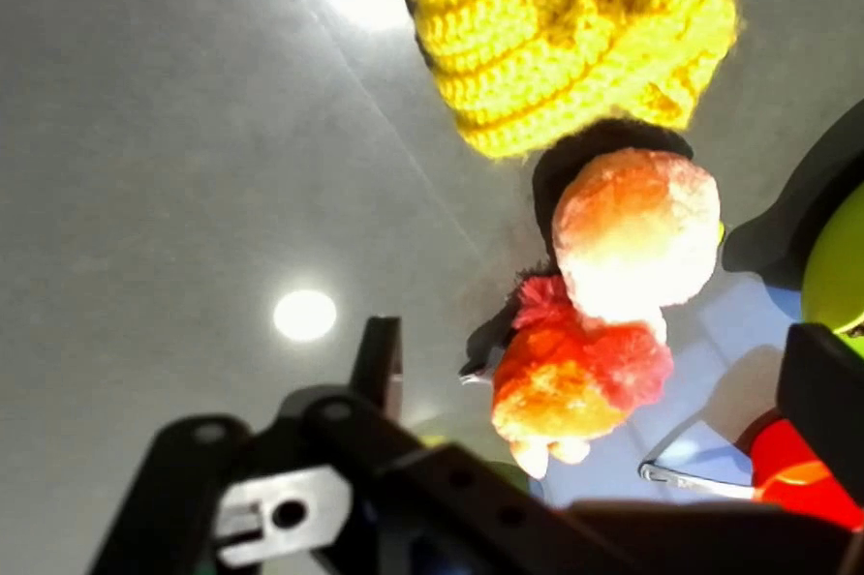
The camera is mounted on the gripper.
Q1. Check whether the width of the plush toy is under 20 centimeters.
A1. Yes

